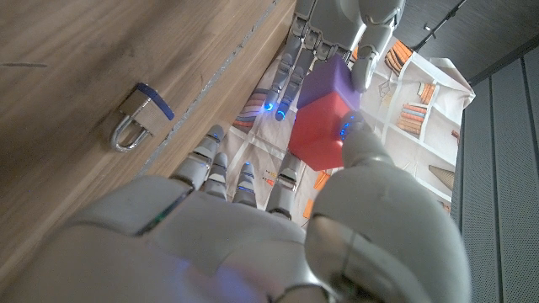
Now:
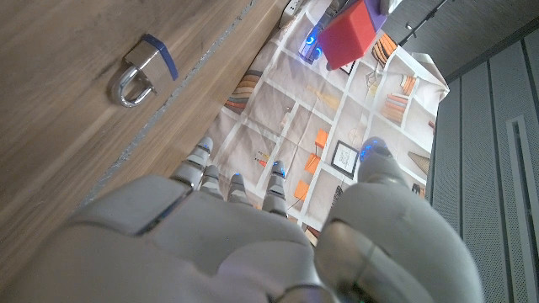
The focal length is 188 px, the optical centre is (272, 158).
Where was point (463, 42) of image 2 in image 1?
[491, 39]
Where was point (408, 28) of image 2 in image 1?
[427, 29]
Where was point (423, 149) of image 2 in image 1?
[446, 162]
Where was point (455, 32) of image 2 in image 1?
[480, 29]
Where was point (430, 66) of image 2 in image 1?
[451, 70]
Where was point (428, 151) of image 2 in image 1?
[452, 163]
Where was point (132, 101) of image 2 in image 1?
[128, 146]
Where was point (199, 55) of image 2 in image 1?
[199, 87]
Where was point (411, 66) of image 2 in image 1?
[429, 72]
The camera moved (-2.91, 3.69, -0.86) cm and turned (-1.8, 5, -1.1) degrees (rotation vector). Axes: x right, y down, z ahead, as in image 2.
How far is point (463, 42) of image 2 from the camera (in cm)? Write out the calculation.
In image 1: (491, 39)
Lens distortion: small, but non-square pixels can throw off triangulation
Depth ≈ 159.3 cm
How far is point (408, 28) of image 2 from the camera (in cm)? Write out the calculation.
In image 1: (427, 29)
Lens distortion: small, but non-square pixels can throw off triangulation
Depth ≈ 170.3 cm
